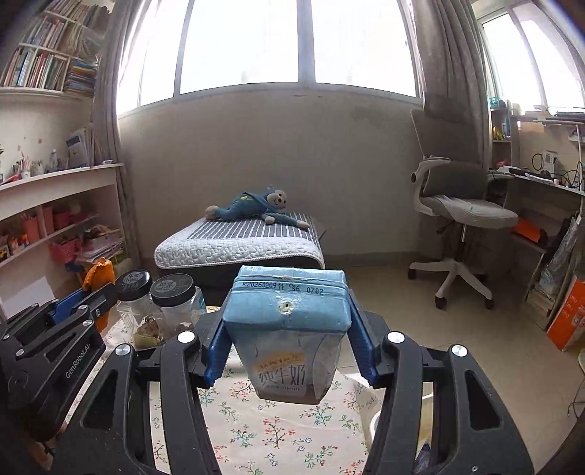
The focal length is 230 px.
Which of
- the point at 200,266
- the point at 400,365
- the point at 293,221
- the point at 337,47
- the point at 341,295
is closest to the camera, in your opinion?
the point at 400,365

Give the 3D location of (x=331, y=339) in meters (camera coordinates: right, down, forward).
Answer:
(0.015, 0.040, 0.083)

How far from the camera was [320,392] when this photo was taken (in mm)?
101

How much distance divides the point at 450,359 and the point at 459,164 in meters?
1.307

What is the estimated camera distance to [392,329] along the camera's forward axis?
0.806 m

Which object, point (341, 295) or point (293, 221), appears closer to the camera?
point (341, 295)

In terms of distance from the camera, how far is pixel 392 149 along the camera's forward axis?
45.29 inches

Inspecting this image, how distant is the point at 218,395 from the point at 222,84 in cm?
140.6

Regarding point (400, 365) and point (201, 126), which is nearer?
point (400, 365)

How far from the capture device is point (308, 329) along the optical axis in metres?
0.080

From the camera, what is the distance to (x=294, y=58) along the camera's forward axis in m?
0.989

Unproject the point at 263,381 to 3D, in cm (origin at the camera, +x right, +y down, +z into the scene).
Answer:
(-1.5, 7.4, 9.9)

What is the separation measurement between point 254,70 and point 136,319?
1.314 m

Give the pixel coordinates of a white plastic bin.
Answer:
[373, 420]

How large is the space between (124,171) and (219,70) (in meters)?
0.831

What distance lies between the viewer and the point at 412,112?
1.002m

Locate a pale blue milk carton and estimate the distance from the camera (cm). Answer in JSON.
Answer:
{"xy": [289, 329], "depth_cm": 8.0}

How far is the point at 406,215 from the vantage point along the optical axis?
1.273m

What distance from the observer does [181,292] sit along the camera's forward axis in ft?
1.175
